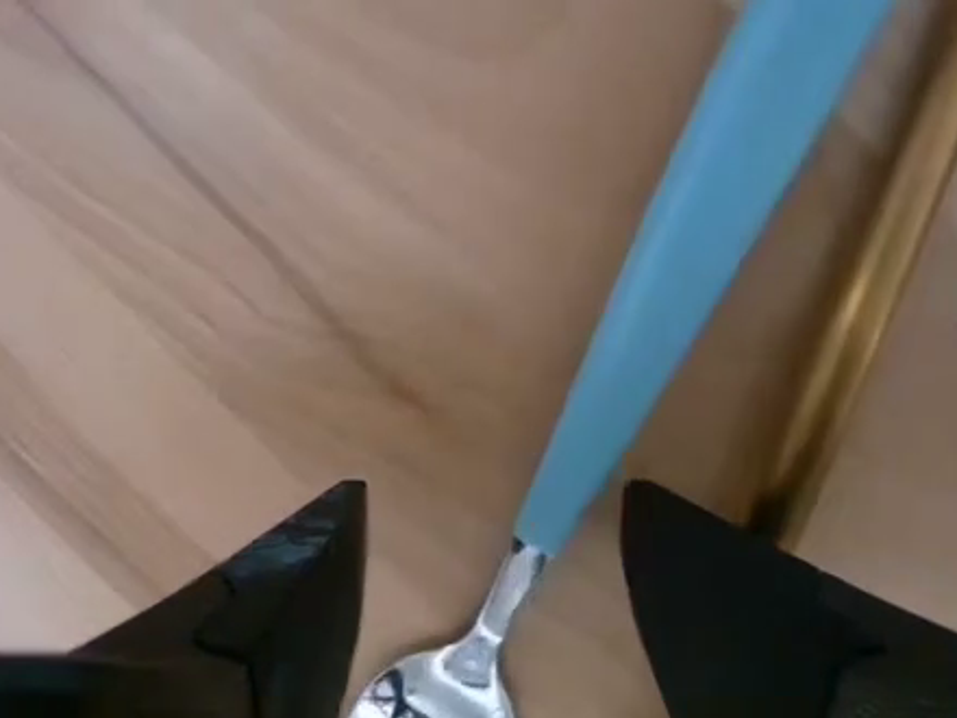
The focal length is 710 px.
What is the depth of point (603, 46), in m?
0.089
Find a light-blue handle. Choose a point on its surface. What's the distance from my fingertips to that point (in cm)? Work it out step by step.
Where the fingertips would meet: at (496, 524), depth ≈ 11.0 cm
Light-blue handle: at (797, 42), depth ≈ 7.8 cm
Ahead = object depth − fingertip depth = 7.8 − 11.0 = -3.2 cm
Right of the fingertips ≈ 3.1 cm
Down from the fingertips ≈ -5.9 cm
Straight-line distance = √(ahead² + right² + down²) = √((-3.2)² + 3.1² + (-5.9)²) = 7.4 cm
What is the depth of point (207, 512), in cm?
12.0
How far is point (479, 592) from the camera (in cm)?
11.2
